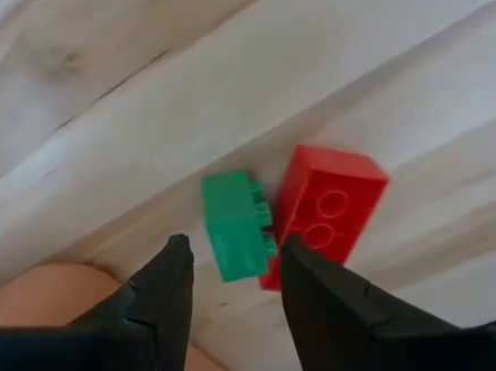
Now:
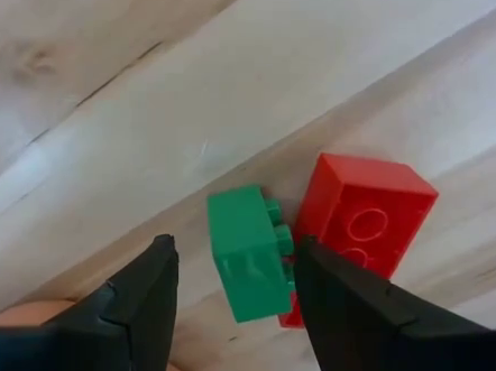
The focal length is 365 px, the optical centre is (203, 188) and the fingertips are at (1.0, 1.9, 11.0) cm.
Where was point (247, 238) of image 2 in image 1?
[234, 214]
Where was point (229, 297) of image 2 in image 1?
[219, 264]
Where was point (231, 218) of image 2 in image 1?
[221, 194]
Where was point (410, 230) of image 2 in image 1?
[367, 209]
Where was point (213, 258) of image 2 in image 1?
[207, 231]
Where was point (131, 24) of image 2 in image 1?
[147, 34]
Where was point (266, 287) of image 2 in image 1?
[249, 254]
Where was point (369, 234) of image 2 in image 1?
[334, 212]
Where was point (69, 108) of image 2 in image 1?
[90, 101]
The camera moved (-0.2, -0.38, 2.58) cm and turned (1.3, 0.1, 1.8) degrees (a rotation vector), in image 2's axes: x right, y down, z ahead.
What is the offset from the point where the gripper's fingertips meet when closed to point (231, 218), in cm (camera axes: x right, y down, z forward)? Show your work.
Match in image 1: (221, 194)
Lens distortion: small
With the camera's turn undone = (221, 194) rotated by (-1.3, -0.1, -1.8) degrees = (221, 202)
Disparity in y = 202 - 218 = -16 px
Pixels from centre = 202 - 188 = 14 px
Depth = (focal length · move down - pixels from centre · move ahead) / disparity = (365 · (-0.38) - 14 · 2.58) / (-16) = (-138.7 - 36.12) / (-16) = -174.82 / (-16) = 10.9 cm
Right of the camera = (x - centre x) · depth / focal length = (231 - 203) · 10.9 / 365 = 0.8 cm
Down from the camera = (y - centre y) · depth / focal length = (218 - 188) · 10.9 / 365 = 0.9 cm
Offset = (right, down, depth) - fingertips = (0.8, 0.9, 10.9) - (1.0, 1.9, 11.0) = (-0.2, -1.0, -0.1) cm
Between the fingers? yes
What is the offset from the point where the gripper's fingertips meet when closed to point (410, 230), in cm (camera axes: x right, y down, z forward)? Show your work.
Match in image 1: (367, 209)
Lens distortion: small
With the camera's turn undone = (367, 209) rotated by (-1.3, -0.1, -1.8) degrees = (367, 212)
Disparity in x = 367 - 410 = -43 px
Pixels from centre = 367 - 203 = 164 px
Depth = (focal length · move right - pixels from centre · move ahead) / disparity = (365 · (-0.2) - 164 · 2.58) / (-43) = (-73 - 423.12) / (-43) = -496.12 / (-43) = 11.5 cm
Right of the camera = (x - centre x) · depth / focal length = (410 - 203) · 11.5 / 365 = 6.5 cm
Down from the camera = (y - centre y) · depth / focal length = (230 - 188) · 11.5 / 365 = 1.3 cm
Offset = (right, down, depth) - fingertips = (6.5, 1.3, 11.5) - (1.0, 1.9, 11.0) = (5.5, -0.6, 0.5) cm
Between the fingers? no
